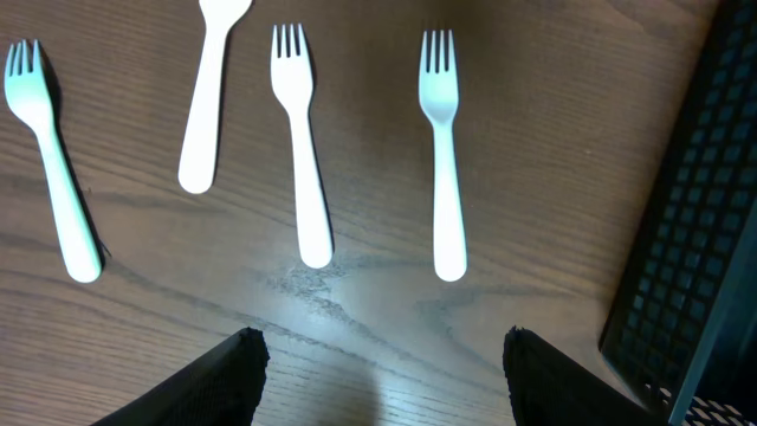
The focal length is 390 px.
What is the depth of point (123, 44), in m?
0.24
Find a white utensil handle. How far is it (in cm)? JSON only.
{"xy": [451, 256], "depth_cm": 26.4}
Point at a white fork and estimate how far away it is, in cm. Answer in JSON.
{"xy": [438, 81], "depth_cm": 24.6}
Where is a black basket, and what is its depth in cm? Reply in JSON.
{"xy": [679, 336], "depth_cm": 20.5}
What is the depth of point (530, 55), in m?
0.25
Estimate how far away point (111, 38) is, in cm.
24.4
